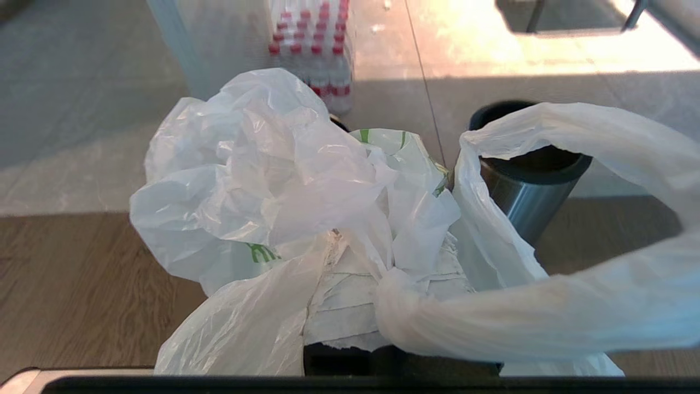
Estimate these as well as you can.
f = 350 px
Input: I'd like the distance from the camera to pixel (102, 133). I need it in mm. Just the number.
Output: 1133
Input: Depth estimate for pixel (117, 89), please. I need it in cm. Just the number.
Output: 127.4
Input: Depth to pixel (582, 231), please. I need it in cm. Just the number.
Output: 86.1
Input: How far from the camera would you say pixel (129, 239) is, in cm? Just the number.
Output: 88.0
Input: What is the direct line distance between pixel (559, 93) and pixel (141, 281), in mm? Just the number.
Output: 1368
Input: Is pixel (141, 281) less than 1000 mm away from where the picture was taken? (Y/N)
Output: Y.
